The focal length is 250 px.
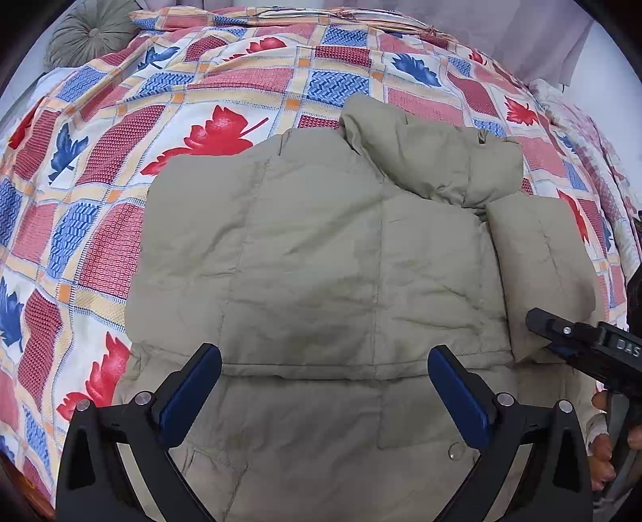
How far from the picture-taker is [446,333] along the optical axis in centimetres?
16.7

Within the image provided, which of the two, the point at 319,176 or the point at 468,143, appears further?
the point at 468,143

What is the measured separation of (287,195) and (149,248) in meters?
0.12

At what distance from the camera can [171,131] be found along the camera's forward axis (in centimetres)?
23.7

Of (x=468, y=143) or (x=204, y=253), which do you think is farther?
(x=468, y=143)

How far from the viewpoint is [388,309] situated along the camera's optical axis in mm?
166

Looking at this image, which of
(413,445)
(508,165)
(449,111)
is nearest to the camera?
(413,445)

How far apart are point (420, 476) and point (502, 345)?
131 mm

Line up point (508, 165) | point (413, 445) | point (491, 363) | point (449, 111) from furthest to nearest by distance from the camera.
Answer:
point (449, 111) → point (508, 165) → point (491, 363) → point (413, 445)

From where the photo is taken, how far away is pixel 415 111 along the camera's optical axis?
11.98 inches

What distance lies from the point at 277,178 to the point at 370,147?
0.10 meters

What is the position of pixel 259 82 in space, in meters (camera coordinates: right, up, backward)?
(-0.092, 0.275, -0.266)

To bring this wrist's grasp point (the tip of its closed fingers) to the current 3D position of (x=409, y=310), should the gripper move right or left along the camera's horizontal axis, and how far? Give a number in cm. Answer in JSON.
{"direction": "right", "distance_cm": 6.2}

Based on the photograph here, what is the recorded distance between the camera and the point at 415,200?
8.08 inches

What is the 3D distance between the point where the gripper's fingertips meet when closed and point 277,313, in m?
0.04

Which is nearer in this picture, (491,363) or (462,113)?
(491,363)

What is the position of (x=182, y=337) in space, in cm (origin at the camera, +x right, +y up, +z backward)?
(-9.6, -4.3, -14.6)

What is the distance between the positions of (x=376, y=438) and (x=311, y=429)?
1.73 inches

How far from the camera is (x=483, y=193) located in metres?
0.22

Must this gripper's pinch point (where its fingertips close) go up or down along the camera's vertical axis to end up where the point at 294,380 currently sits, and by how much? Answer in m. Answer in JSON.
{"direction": "down", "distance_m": 0.033}

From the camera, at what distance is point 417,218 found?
196 millimetres

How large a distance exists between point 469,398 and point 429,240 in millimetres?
146

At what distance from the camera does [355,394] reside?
0.494 feet

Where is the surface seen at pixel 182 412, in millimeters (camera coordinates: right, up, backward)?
(-49, -48, -66)

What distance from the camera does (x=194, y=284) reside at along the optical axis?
159 mm

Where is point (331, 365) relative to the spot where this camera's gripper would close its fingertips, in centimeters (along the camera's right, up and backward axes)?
(0.5, -2.3, -2.0)

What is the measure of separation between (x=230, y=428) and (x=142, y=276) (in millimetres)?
126
